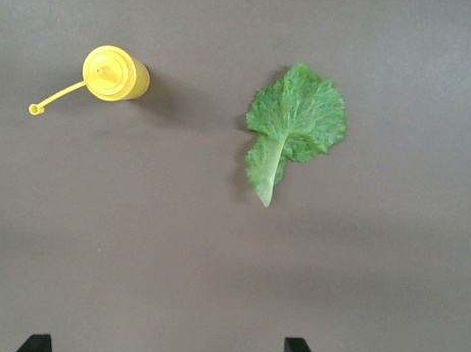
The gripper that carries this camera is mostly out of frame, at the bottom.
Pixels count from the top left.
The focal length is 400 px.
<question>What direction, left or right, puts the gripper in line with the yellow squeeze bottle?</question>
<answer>left</answer>
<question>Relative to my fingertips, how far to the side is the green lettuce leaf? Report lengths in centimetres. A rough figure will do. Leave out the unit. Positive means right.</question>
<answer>13</answer>
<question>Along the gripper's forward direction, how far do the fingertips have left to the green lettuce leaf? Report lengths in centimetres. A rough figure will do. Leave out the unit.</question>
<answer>33</answer>
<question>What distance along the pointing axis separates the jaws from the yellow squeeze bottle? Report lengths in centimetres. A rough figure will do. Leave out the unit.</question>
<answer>20</answer>
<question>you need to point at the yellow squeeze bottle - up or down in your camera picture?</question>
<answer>up</answer>
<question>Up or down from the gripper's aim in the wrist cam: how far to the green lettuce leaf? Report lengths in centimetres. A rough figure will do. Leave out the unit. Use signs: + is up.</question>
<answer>13</answer>
